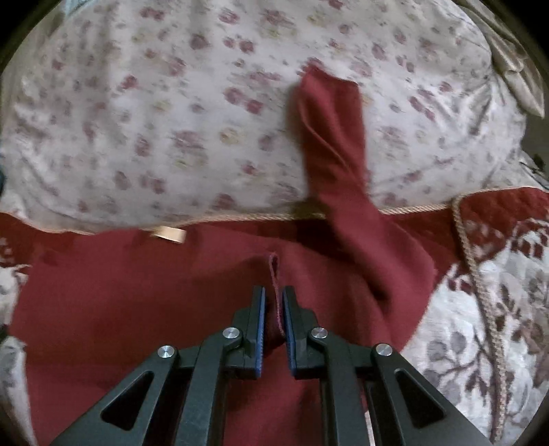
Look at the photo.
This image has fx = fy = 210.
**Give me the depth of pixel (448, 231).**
9.1in

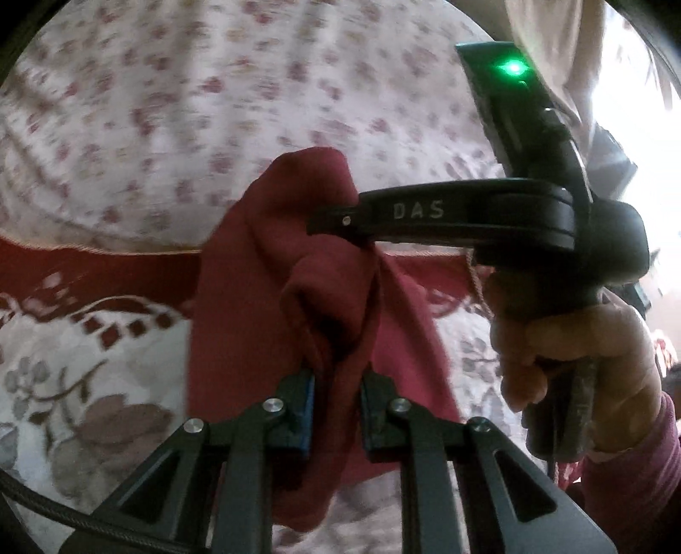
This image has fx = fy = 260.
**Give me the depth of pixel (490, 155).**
18.3in

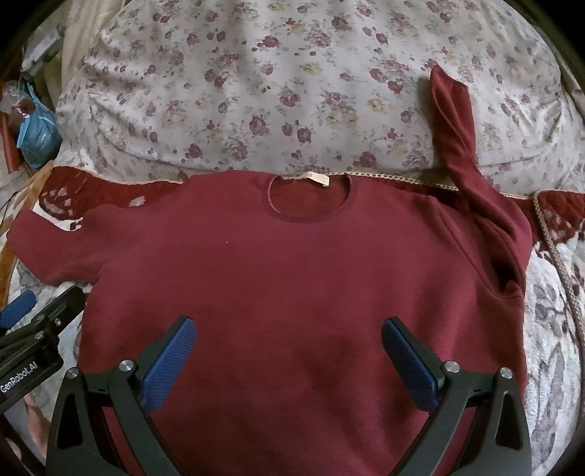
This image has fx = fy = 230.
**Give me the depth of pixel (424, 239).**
7.2in

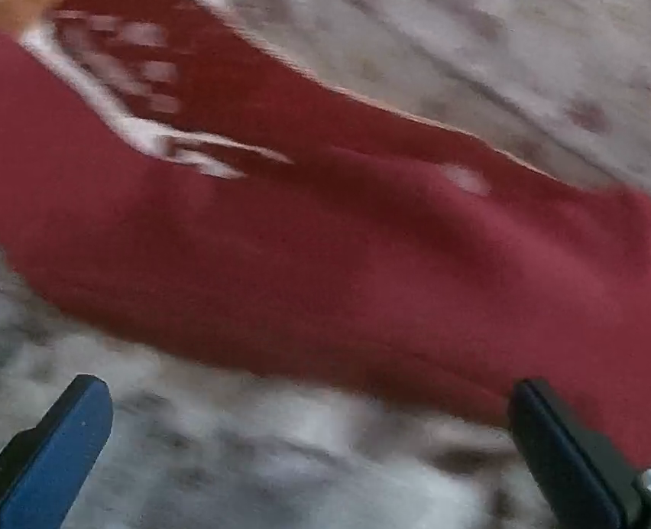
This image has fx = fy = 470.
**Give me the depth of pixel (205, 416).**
6.7in

